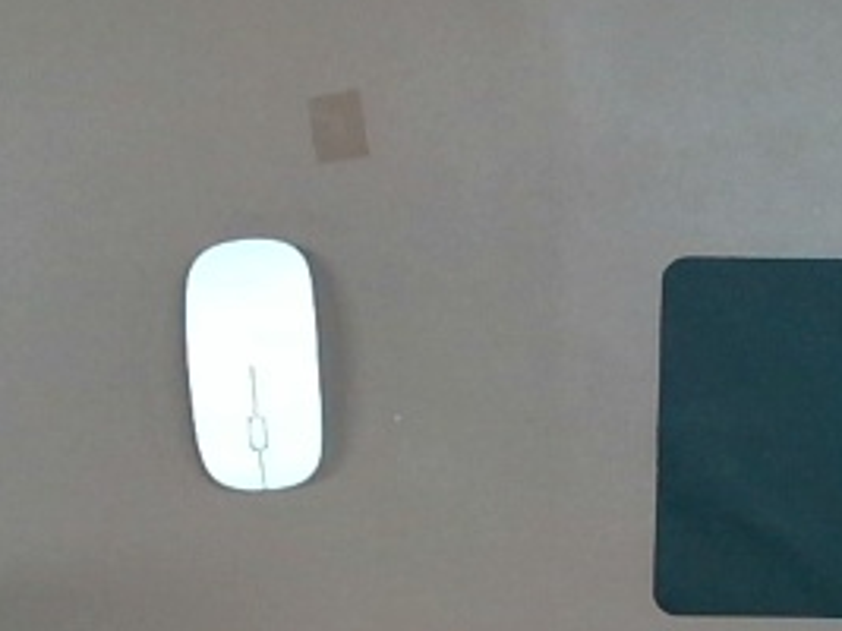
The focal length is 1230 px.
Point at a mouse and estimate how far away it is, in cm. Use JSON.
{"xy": [253, 320], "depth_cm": 54.1}
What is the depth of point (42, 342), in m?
0.558
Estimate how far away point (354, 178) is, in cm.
54.6
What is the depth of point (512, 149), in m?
0.541
